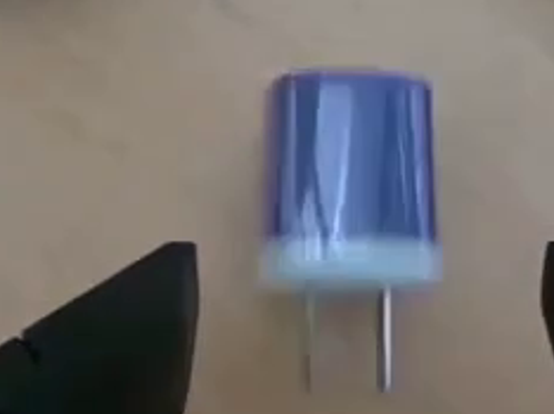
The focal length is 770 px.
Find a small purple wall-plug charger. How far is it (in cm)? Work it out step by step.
Pixel: (353, 183)
Opposite edges: (265, 224), (437, 234)
Apparent size = sqrt((437 - 265)^2 + (234 - 224)^2) = 172 px
Real size ≈ 2.8 cm
Distance = focal length * real size / apparent size = 770 * 2.8 / 172 = 12.5 cm
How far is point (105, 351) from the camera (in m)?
0.07
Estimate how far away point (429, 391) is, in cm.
14.2
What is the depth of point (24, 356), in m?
0.07
